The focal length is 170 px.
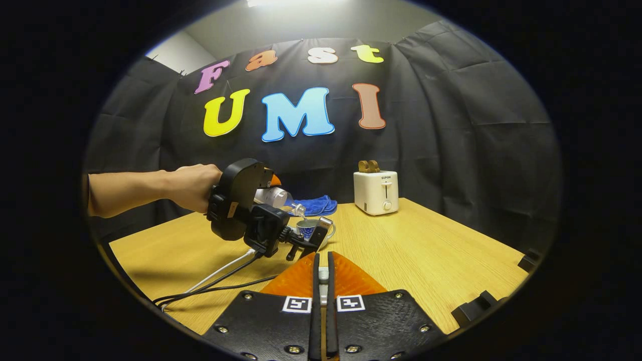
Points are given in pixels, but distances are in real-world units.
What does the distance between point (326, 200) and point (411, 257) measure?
0.480 metres

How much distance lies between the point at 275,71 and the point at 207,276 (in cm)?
110.8

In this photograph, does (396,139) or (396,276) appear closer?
(396,276)

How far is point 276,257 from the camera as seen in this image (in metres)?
0.309

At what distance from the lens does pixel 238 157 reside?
0.721 meters

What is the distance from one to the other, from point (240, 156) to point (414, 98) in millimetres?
998

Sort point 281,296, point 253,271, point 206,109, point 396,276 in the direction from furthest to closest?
point 206,109, point 253,271, point 396,276, point 281,296

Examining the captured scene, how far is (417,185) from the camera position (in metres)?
0.705

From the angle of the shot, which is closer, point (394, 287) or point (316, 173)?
point (394, 287)

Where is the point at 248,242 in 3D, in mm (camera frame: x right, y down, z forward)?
(-109, 98, 203)

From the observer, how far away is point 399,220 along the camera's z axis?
1.494ft

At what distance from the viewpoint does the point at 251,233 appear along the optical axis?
0.668 ft

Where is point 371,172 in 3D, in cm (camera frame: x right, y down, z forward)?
(18.8, -5.4, 58.2)

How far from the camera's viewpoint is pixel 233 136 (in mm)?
707

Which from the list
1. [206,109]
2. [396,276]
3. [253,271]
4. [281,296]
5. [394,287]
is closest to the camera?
[281,296]

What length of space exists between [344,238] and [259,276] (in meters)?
0.236

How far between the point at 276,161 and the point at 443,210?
84.8 cm

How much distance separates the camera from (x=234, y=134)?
0.706m

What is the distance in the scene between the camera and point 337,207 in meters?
0.706

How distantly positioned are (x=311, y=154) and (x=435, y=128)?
2.144 feet

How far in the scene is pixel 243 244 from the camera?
14.38 inches

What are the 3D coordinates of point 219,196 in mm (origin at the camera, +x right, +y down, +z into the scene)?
(-124, 17, 164)

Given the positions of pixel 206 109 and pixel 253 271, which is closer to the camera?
pixel 253 271
